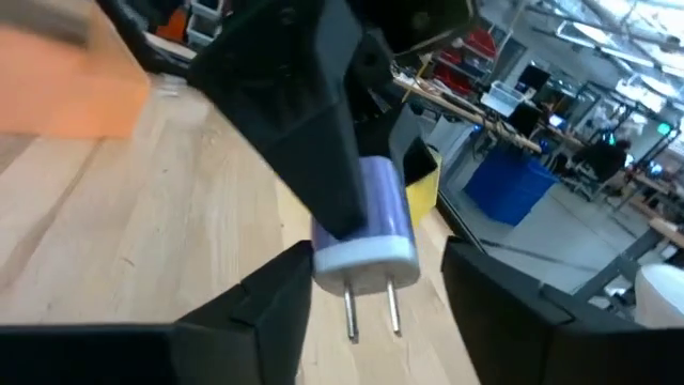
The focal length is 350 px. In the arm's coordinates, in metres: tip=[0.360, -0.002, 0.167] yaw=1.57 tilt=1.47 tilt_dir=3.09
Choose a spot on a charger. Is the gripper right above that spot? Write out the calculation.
Charger: at (368, 229)
Where the gripper would land: (377, 252)
Offset right in the picture: about -0.009 m
Offset up in the picture: about -0.009 m (as if seen from straight overhead; perspective puts the point's pixel above the landing spot)
Picture right, in the arm's axes = (cos(yaw), sin(yaw)) = (cos(1.57), sin(1.57)) = (0.001, 1.000)
Picture up, in the arm's axes = (-sin(yaw), cos(yaw)) = (-1.000, 0.001)
Move = offset right * picture right + offset up * picture up = -0.009 * (0.001, 1.000) + (-0.009) * (-1.000, 0.001) = (0.009, -0.009) m
New position = tip + move = (0.360, -0.002) + (0.009, -0.009) = (0.369, -0.011) m
Distance to move = sqrt(0.009^2 + (-0.009)^2) = 0.013 m
Lined up (within 0.02 m)? 0.013 < 0.02, so yes
